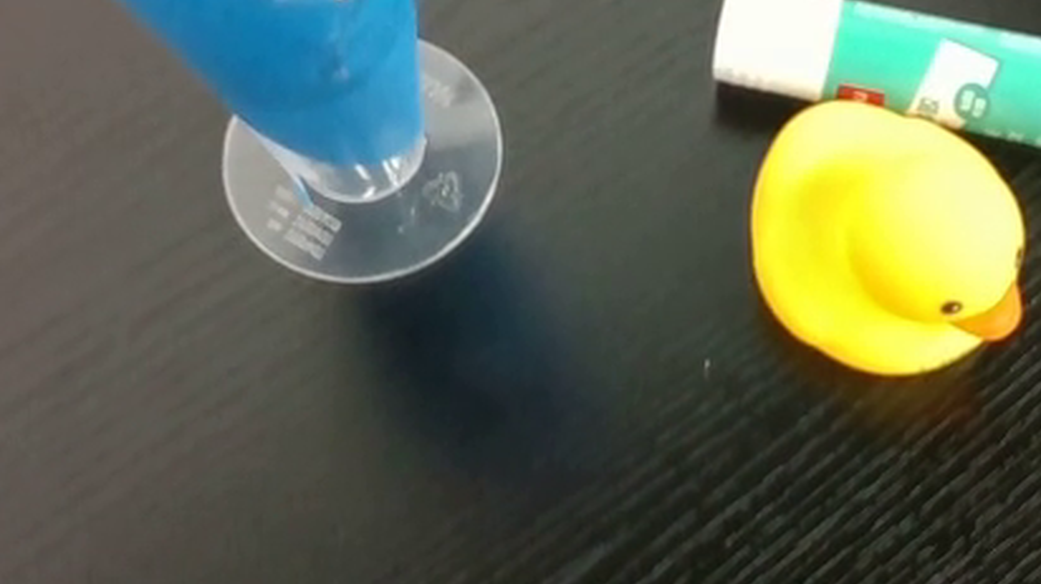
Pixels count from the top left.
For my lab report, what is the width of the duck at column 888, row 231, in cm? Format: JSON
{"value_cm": 5.0}
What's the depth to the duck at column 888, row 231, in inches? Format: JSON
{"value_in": 9.9}
